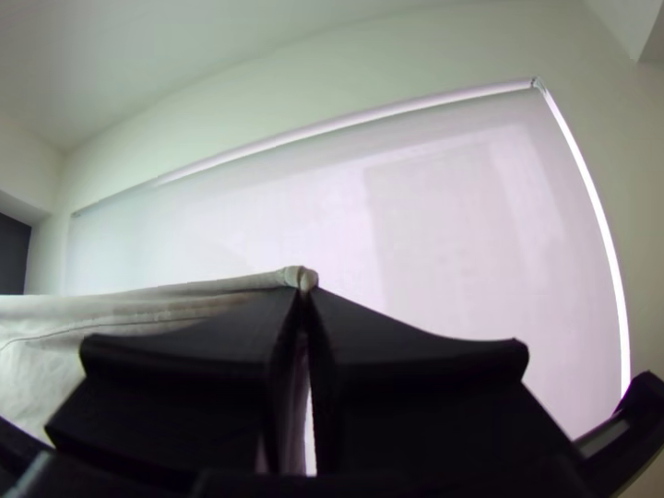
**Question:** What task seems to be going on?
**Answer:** The gripper seems to be holding up or moving a piece of pale cloth.

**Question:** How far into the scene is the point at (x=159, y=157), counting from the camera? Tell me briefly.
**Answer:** About 86.3 cm.

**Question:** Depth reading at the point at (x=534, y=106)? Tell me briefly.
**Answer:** About 62.8 cm.

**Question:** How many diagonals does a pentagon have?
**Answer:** A pentagon has five diagonals.

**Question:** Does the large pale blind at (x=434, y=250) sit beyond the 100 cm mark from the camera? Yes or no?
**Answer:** No

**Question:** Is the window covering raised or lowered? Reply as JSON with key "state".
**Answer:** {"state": "lowered"}

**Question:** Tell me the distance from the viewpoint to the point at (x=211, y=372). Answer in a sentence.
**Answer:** Its depth is about 3.8 cm.

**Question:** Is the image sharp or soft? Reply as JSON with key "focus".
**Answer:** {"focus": "soft"}

